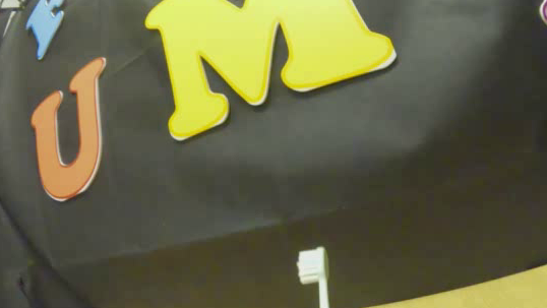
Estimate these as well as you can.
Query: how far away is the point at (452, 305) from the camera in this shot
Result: About 35.1 cm.
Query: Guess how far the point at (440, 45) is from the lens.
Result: About 34.5 cm.
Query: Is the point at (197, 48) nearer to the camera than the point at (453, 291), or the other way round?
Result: The point at (453, 291).
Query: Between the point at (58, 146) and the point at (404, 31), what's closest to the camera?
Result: The point at (404, 31).
